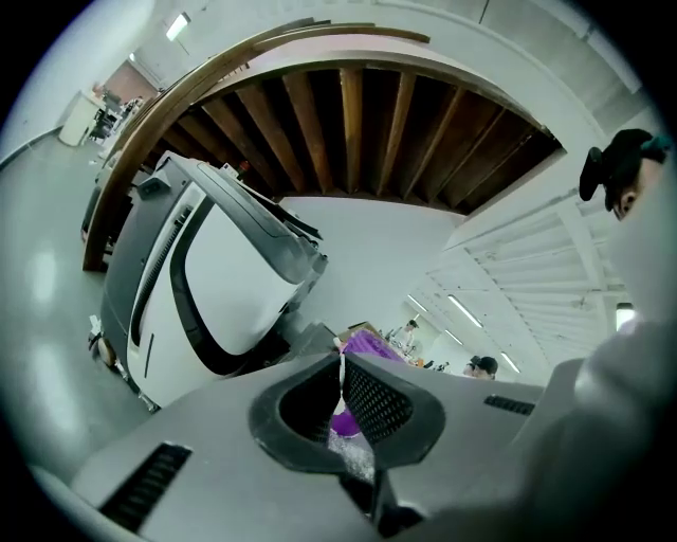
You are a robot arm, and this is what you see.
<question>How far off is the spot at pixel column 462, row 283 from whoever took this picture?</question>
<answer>Roughly 266 cm.</answer>
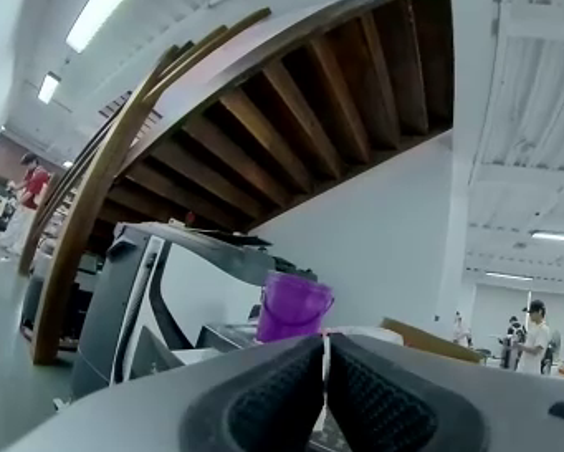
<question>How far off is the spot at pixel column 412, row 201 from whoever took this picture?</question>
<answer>Roughly 172 cm.</answer>
